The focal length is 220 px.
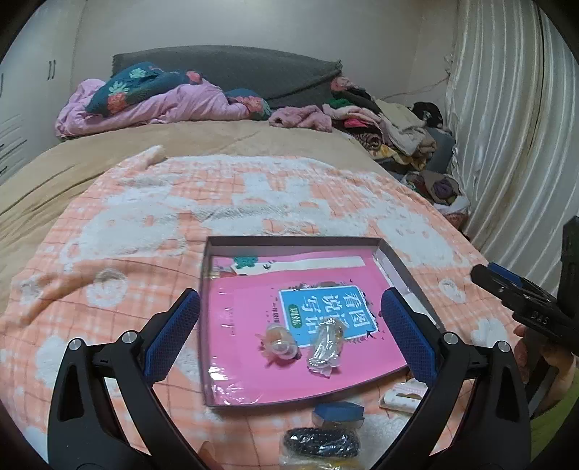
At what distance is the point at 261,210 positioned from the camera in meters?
0.45

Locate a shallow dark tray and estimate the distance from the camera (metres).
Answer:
(290, 241), 0.346 metres

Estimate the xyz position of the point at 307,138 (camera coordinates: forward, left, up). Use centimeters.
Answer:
(110.1, -9.5, 48.1)

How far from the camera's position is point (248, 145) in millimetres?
836

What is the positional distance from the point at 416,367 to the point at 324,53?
7.671 feet

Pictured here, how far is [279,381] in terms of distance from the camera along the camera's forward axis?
0.20 m

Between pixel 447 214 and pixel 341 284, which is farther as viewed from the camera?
pixel 447 214

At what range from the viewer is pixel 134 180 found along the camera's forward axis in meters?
0.45

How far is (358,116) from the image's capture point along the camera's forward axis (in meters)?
1.44

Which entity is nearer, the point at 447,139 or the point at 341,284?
the point at 341,284

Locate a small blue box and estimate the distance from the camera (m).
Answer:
(338, 412), 0.149 m

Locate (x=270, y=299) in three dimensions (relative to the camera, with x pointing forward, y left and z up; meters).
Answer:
(0.279, 0.023, -0.089)

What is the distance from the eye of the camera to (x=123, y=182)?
0.43m

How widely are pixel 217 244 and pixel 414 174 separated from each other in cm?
169.8

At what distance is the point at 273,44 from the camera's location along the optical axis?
1.51 meters

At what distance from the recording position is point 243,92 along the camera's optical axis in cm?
126.1

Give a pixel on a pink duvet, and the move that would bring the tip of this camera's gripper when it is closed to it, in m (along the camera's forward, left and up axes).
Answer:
[162,105], offset (0.887, 0.755, 0.782)

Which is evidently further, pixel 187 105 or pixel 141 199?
pixel 187 105

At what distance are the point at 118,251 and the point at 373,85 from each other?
2.44 metres

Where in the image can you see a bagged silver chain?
[325, 347]

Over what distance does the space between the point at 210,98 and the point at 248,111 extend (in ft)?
0.88
